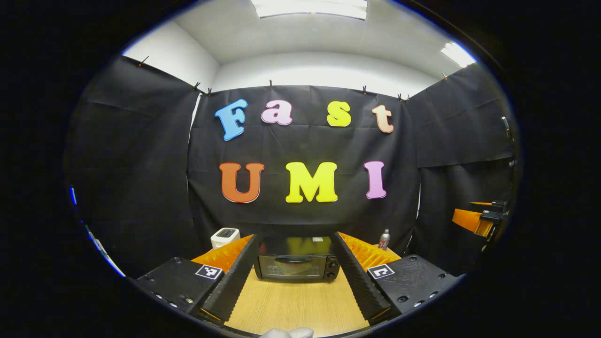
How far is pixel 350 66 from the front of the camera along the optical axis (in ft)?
3.882

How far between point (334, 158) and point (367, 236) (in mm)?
679

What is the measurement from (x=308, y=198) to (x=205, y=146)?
0.837 m

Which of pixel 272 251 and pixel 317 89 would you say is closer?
pixel 272 251

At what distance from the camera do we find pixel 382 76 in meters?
1.040

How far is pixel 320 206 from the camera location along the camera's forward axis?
92.6 cm

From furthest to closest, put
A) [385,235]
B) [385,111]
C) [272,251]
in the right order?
[385,111] > [385,235] > [272,251]

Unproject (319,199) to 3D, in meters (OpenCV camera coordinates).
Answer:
(0.128, 0.196, 0.935)

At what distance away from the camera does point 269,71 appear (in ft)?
3.612

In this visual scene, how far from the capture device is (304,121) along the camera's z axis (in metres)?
1.029

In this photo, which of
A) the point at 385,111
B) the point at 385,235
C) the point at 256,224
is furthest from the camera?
the point at 385,111

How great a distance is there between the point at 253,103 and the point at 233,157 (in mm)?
500

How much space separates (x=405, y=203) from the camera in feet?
2.913

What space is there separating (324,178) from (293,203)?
0.269 m

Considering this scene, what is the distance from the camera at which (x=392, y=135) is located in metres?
0.963

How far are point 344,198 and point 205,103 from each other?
1.367m

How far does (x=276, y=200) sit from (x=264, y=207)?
0.313 ft

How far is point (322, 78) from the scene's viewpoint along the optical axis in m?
1.132

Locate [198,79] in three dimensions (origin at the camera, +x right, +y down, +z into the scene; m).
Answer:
(-0.924, -0.966, 0.877)

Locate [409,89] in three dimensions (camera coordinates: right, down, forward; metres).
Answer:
(1.059, -0.894, 0.921)

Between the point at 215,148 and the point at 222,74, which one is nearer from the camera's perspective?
the point at 215,148

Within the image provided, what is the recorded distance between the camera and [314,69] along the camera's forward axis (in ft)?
3.724
